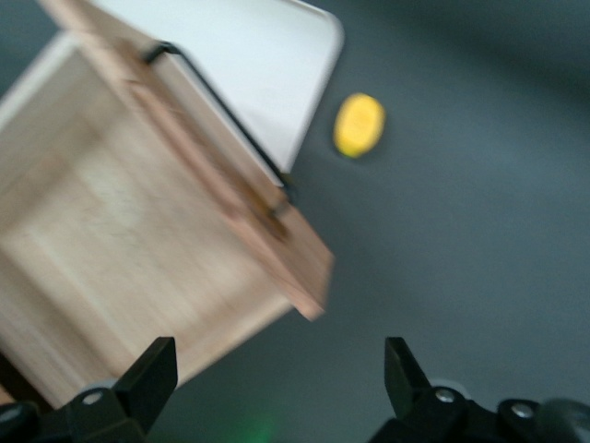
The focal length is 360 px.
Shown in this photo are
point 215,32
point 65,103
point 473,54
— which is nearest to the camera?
point 65,103

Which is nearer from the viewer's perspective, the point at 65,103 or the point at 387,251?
the point at 65,103

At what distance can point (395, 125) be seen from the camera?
0.505 meters

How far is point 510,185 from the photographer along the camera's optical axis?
500mm

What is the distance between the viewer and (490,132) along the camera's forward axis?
0.488 metres

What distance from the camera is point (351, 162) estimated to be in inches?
20.76

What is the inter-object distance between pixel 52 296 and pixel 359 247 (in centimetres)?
40.4

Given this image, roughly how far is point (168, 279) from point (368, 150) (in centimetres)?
32.6

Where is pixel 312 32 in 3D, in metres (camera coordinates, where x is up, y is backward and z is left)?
(0.263, -0.492, -0.019)

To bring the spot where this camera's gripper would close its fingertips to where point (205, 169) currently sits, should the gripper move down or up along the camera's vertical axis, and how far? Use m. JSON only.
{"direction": "up", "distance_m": 0.084}

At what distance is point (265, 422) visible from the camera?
2.188 ft

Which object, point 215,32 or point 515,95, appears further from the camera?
point 215,32

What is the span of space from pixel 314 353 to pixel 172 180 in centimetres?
41.4

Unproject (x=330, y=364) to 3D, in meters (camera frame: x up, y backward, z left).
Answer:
(-0.247, -0.615, -0.054)

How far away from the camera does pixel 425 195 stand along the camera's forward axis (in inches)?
20.54

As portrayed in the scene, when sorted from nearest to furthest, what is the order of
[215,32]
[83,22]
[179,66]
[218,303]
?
[83,22], [179,66], [218,303], [215,32]

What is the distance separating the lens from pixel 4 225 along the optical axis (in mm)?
370

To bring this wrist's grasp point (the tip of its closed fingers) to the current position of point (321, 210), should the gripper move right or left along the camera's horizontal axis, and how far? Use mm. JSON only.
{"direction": "right", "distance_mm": 44}

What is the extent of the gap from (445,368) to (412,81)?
0.454 m

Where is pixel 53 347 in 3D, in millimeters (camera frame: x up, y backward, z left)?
(-139, -388, 272)

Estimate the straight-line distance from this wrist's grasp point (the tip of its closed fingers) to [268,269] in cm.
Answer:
6.8

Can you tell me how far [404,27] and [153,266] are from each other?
1.432ft

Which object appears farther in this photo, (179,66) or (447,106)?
(447,106)

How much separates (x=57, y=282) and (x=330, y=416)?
19.76 inches

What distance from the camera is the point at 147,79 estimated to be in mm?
209

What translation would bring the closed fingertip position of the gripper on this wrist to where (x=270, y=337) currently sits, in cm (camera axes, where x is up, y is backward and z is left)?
(-14.9, -46.7, 4.1)

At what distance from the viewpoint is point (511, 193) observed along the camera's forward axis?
0.502 metres
